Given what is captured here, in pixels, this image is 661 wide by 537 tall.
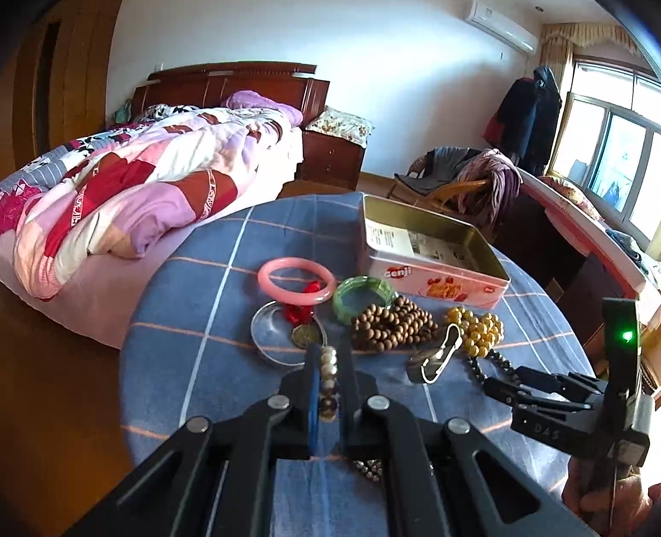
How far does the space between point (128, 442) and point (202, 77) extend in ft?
8.694

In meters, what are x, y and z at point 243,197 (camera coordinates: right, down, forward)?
(-0.284, -0.236, 0.805)

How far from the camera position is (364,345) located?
204 mm

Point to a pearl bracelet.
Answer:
(329, 381)

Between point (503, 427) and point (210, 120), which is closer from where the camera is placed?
point (503, 427)

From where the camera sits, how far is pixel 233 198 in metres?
0.669

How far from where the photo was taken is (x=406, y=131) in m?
2.113

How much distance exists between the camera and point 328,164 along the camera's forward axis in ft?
6.614

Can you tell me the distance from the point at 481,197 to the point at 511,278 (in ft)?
3.007

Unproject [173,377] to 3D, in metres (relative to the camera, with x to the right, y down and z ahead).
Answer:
(-0.109, 0.073, 0.146)

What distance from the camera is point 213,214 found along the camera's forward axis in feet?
1.944

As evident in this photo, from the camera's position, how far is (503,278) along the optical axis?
28.3 centimetres

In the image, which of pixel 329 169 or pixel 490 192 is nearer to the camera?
pixel 490 192

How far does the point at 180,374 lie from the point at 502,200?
4.403ft

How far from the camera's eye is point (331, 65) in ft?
5.850

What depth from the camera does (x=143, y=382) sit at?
13.4 centimetres

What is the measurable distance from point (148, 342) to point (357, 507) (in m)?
0.186

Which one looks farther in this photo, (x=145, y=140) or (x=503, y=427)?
(x=145, y=140)
